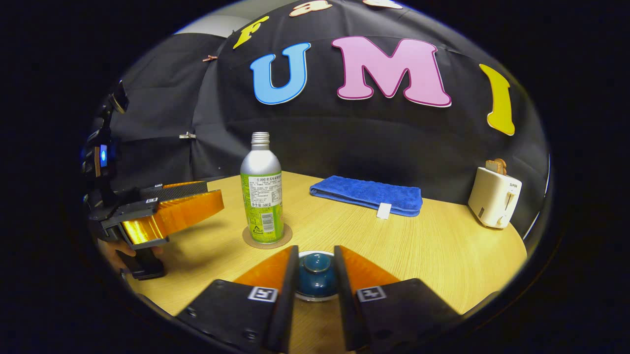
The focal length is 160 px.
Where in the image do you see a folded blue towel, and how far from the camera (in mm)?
(366,195), 449 mm

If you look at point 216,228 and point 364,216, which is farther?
point 364,216

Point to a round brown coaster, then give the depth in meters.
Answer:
(248,241), 0.257 meters

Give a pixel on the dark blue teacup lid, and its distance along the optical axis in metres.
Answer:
[316, 275], 0.110 metres

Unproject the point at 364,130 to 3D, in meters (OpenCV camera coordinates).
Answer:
(0.159, -0.193, 0.488)

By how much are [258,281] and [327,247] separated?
0.198 meters

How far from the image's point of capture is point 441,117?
326mm

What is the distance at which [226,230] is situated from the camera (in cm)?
28.2

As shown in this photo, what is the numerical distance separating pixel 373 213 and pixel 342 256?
29.2 cm

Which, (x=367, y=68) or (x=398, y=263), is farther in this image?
(x=367, y=68)

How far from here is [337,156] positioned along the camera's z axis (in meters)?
0.585

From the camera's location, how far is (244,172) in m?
0.210

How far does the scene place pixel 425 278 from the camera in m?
0.153

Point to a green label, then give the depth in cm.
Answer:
(261, 196), 21.9 cm

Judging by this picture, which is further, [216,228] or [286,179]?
[286,179]

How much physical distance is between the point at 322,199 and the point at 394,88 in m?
0.464

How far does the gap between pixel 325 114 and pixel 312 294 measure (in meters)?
0.577

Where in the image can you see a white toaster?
(494, 203)

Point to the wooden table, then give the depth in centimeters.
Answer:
[443, 246], 21.6 centimeters

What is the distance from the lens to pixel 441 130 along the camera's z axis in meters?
0.346

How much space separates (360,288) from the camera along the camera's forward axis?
2.81 inches

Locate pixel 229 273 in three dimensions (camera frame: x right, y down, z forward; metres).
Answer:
(-0.131, 0.157, 0.169)

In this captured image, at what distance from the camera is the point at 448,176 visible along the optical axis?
15.38 inches
